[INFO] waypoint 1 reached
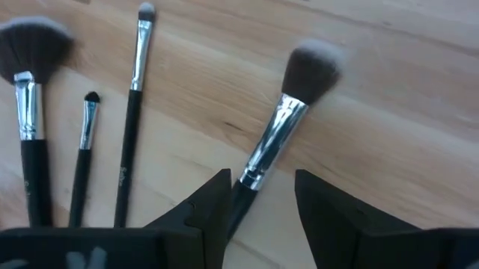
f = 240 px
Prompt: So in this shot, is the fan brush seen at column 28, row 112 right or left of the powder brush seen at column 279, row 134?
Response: left

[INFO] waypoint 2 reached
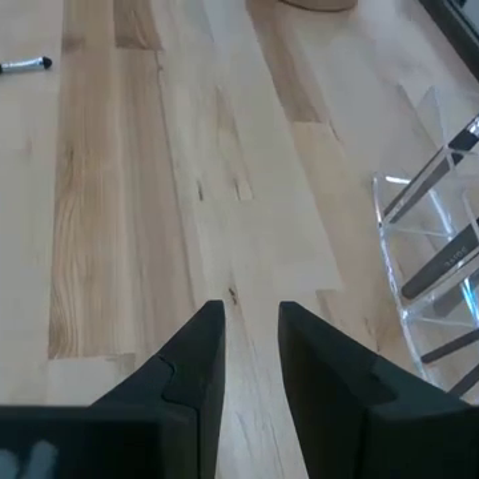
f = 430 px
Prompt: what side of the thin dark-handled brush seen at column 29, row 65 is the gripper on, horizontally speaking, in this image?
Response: right

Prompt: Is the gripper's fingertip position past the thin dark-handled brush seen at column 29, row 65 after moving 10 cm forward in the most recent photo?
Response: nope

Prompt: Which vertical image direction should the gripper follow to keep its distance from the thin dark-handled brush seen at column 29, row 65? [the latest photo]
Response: down

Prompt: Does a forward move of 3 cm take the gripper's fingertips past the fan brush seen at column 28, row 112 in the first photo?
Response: nope

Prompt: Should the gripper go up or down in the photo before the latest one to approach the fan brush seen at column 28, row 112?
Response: up

